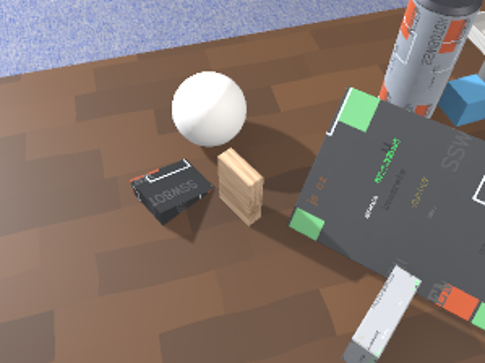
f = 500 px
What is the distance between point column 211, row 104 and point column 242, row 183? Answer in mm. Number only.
79
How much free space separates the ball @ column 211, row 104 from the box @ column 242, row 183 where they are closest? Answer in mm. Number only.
33
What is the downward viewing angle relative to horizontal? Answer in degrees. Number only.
55
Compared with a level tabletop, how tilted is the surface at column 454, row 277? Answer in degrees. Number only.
47
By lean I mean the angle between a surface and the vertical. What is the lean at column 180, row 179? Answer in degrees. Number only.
71
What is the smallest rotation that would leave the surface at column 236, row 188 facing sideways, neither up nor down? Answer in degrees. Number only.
0
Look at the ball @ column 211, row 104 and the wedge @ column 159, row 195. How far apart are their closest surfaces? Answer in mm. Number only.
17
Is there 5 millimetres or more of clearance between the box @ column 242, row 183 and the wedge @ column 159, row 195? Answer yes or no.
Yes
